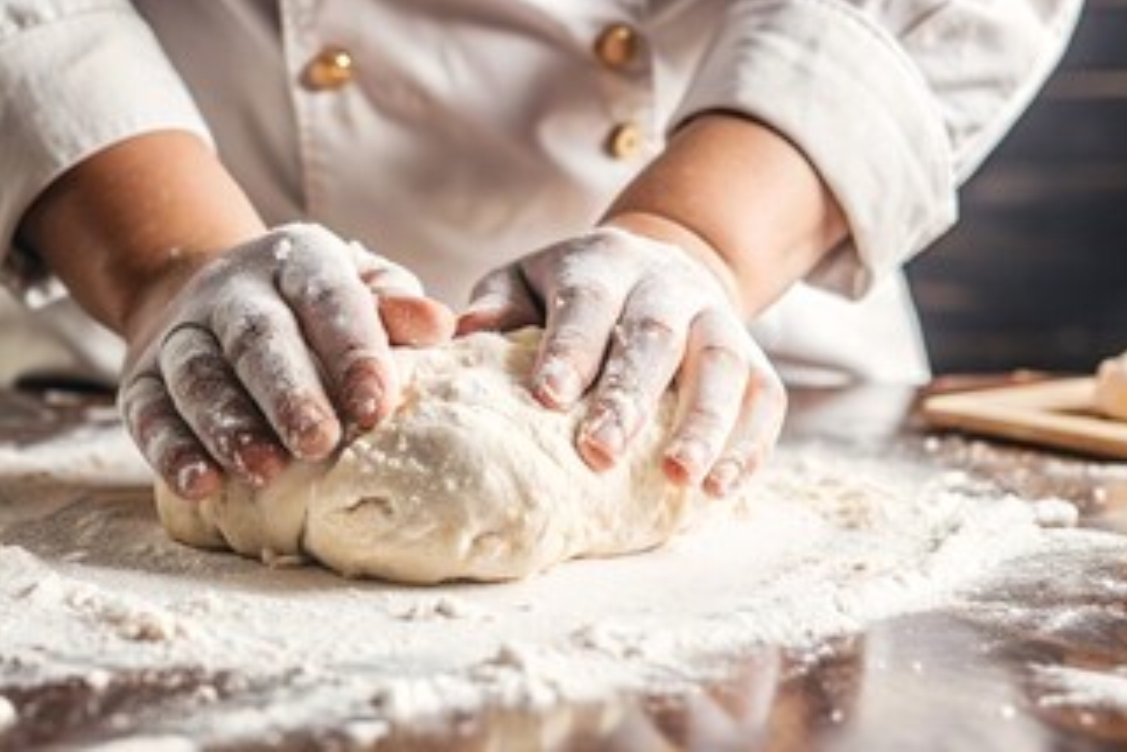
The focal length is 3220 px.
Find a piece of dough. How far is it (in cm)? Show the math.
Location: (449, 484)
Endpoints: (162, 512), (694, 491)
Apparent size = √((694 − 162)² + (512 − 491)²) = 532 px
Actual size ≈ 18.5 cm
Depth = focal length × actual size / apparent size = 3220 × 18.5 / 532 = 112.0 cm
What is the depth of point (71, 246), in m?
1.319
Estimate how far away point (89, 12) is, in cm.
133.6
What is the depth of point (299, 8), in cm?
139.1
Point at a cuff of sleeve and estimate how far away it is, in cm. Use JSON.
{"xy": [33, 131], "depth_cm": 131.2}
